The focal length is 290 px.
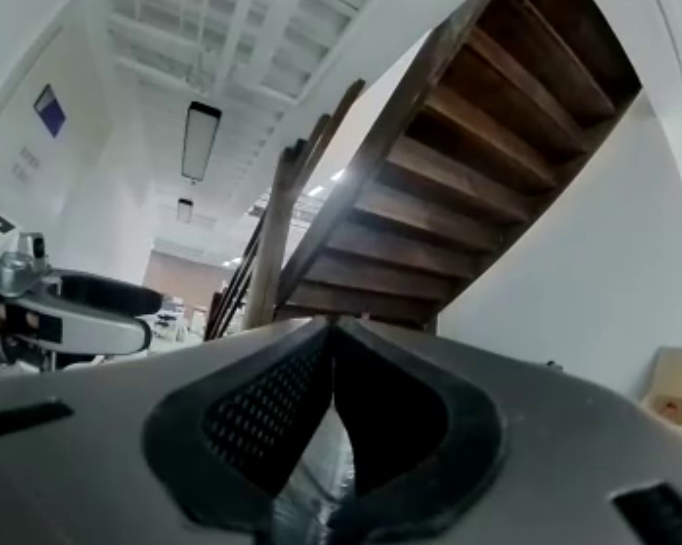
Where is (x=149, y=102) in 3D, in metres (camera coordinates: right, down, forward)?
(-1.550, -1.248, 1.808)

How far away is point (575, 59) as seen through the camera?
85.2cm

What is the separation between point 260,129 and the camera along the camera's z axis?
2096 mm

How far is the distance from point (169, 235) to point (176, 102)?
3644 mm

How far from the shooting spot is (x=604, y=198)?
128.0 cm

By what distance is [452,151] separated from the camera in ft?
4.159

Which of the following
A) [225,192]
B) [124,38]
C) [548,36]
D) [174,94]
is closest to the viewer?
[548,36]

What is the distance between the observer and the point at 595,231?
134.2 cm

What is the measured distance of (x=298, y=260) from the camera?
1645 millimetres

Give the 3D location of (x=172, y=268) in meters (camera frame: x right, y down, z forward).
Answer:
(-3.149, 0.062, 5.230)

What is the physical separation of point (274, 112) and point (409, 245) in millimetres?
1326

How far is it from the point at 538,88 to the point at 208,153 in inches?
83.89

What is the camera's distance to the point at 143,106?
6.095 feet

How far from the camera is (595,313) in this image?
1.352 m

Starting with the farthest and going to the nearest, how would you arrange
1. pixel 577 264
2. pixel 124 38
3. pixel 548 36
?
pixel 577 264 → pixel 124 38 → pixel 548 36

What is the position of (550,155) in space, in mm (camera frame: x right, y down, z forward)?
(1217, -596, 1394)

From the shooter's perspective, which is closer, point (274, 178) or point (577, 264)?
point (577, 264)

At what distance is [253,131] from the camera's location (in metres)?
2.141

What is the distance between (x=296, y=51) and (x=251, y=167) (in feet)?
5.075

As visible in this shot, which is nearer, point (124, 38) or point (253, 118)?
point (124, 38)

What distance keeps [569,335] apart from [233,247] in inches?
174.94

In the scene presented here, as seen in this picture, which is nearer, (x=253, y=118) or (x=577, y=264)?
(x=577, y=264)

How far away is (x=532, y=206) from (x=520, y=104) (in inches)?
31.10
